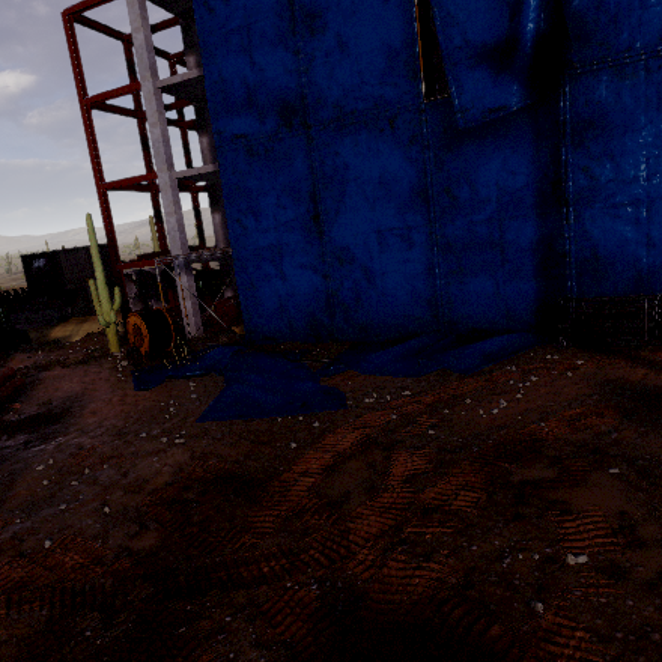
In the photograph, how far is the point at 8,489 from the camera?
10060 mm

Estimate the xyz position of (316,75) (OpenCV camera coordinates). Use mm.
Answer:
(-531, -8958, 16427)

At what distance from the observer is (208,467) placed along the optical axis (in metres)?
10.2

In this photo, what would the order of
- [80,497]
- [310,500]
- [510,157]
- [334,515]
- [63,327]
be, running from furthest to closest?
[63,327], [510,157], [80,497], [310,500], [334,515]

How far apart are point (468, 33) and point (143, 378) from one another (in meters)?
15.5

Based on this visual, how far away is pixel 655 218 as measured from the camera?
1460 cm

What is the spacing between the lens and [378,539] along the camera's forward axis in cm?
743

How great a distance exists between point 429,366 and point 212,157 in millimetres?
17301

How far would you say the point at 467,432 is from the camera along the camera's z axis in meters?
10.3

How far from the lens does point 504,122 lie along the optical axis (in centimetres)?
1509

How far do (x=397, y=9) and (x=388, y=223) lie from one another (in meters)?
6.79

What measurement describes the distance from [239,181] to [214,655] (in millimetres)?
15972

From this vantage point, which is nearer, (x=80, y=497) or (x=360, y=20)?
(x=80, y=497)

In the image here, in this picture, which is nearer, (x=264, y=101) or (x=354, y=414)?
(x=354, y=414)

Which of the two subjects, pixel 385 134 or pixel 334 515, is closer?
pixel 334 515

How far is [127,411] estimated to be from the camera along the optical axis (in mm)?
13912

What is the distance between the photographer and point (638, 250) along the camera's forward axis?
49.0 ft

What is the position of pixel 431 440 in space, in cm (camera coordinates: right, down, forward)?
(202, 222, 1016)

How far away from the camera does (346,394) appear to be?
1319 cm

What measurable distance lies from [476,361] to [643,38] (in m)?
10.1

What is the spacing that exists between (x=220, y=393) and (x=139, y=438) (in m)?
3.02

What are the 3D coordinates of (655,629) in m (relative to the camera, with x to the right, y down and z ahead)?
(3.40, 3.14, 5.50)

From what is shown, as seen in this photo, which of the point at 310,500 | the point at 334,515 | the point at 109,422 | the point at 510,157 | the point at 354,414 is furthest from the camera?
the point at 510,157
